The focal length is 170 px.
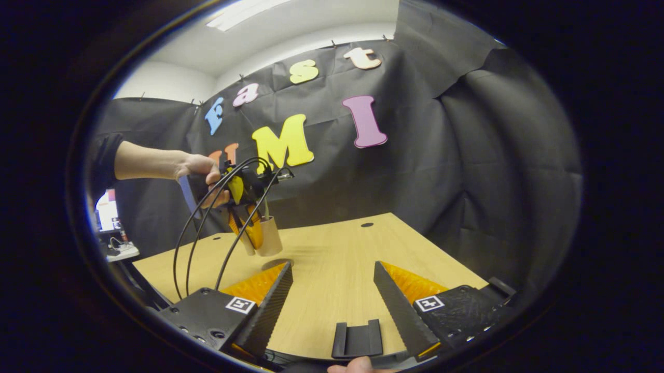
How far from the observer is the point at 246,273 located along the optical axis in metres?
0.339

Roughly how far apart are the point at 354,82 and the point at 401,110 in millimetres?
323

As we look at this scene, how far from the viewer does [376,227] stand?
22.65 inches

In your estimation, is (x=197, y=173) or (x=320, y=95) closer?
(x=197, y=173)

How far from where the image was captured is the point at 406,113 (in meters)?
0.674

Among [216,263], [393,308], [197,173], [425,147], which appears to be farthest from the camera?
[425,147]

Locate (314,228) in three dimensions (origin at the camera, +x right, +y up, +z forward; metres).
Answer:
(-0.087, -0.195, 0.752)

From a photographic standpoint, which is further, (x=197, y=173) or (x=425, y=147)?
(x=425, y=147)

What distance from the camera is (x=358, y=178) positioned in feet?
2.483

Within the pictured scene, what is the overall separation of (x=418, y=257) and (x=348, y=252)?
18.5cm

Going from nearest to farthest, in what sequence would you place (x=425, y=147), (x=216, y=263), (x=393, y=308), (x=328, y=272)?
(x=393, y=308) → (x=328, y=272) → (x=216, y=263) → (x=425, y=147)

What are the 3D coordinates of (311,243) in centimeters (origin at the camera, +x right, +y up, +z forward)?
(-7.3, -20.3, 54.2)

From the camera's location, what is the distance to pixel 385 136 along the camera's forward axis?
2.286 feet

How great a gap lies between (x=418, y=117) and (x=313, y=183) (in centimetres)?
64.3

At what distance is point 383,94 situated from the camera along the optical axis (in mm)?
687

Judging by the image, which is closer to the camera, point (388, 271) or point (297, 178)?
point (388, 271)

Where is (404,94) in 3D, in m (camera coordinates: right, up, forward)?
(0.369, 0.570, 0.665)

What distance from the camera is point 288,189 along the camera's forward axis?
0.831 metres

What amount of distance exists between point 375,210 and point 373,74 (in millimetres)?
850

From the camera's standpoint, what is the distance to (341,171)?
766 millimetres

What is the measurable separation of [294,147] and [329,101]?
341 millimetres

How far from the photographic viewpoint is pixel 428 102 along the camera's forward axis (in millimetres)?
636

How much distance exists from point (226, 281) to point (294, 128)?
821 mm
